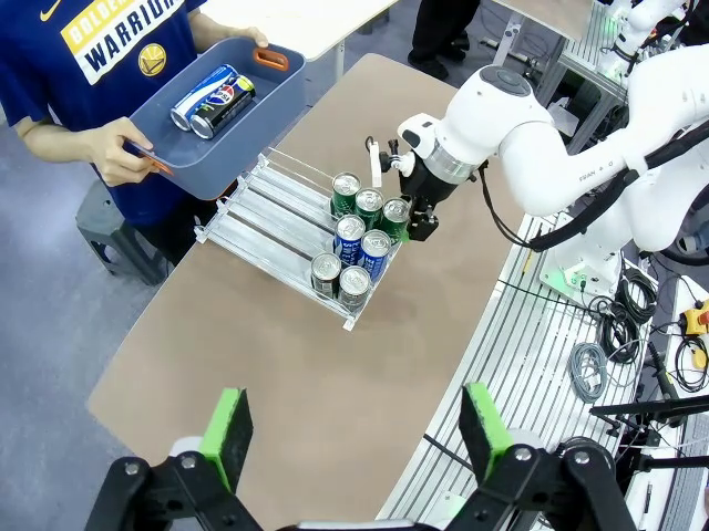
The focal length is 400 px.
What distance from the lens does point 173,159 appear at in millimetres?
607

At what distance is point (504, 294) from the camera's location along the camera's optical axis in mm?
952

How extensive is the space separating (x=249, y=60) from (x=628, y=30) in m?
1.440

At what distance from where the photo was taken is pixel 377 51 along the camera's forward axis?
2.347m

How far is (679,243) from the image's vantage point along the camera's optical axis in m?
2.006

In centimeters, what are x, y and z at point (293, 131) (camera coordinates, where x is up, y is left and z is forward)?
(33.9, 15.6, 93.2)

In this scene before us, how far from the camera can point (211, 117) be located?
0.580 m

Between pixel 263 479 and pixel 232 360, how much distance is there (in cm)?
23.2

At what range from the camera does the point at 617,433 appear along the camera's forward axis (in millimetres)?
810

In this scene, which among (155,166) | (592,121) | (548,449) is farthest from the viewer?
(592,121)

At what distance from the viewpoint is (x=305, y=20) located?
3.760 ft

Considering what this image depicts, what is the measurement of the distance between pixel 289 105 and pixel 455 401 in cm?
69.3

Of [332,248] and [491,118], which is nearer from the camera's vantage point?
[491,118]

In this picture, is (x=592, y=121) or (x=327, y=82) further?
(x=327, y=82)

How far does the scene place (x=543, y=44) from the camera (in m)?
2.577

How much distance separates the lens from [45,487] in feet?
4.023

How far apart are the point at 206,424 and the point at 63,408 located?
133.4cm

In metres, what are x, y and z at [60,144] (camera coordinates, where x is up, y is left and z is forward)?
(0.209, 0.495, 0.512)

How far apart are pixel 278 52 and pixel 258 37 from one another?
0.167 feet

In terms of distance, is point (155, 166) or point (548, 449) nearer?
point (155, 166)

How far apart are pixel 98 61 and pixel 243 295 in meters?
0.521

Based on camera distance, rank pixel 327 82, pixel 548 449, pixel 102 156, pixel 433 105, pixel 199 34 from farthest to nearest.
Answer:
1. pixel 327 82
2. pixel 433 105
3. pixel 548 449
4. pixel 199 34
5. pixel 102 156

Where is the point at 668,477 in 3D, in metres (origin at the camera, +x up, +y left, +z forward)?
(-0.577, -0.863, 0.745)
